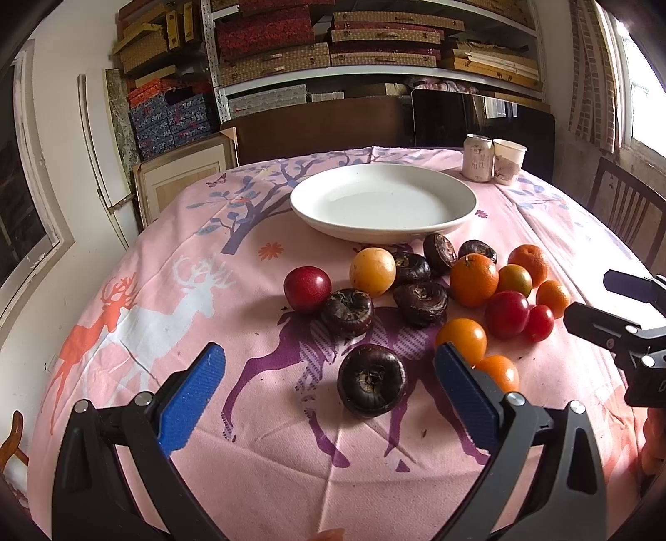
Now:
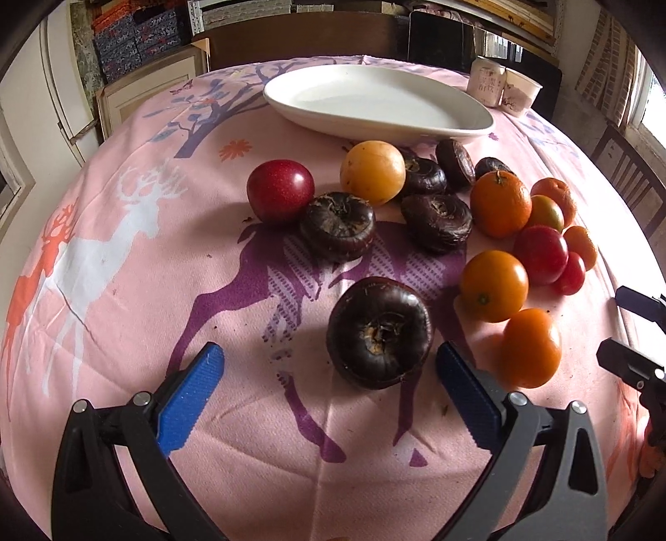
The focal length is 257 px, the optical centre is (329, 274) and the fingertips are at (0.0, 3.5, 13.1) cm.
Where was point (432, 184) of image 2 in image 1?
[417, 275]
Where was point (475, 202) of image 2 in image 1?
[452, 283]
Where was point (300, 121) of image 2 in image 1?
[320, 229]
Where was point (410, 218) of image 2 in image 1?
[399, 303]
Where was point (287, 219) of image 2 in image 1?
[312, 309]
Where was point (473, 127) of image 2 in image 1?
[457, 216]
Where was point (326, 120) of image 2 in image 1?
[339, 230]
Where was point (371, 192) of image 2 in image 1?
[371, 287]
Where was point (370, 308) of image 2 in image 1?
[363, 363]
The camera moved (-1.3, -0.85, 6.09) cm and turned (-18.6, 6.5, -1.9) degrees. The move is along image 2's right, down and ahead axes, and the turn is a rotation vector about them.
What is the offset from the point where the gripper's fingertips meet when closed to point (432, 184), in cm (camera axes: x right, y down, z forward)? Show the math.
In image 1: (417, 275)
Lens distortion: too large to triangulate
Depth ≈ 15.0 cm
Right of the camera ≈ 6.7 cm
Down from the camera ≈ -5.8 cm
From the fingertips = (right, down, depth) − fingertips = (6.7, -5.8, 15.0) − (0.0, 3.5, 13.1) = (6.7, -9.3, 1.9) cm
Between the fingers? no
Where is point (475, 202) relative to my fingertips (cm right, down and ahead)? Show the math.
In image 1: (452, 283)
Lens distortion: too large to triangulate
Depth ≈ 14.3 cm
Right of the camera ≈ 9.5 cm
Down from the camera ≈ -4.6 cm
From the fingertips = (right, down, depth) − fingertips = (9.5, -4.6, 14.3) − (0.0, 3.5, 13.1) = (9.5, -8.1, 1.2) cm
Between the fingers? no
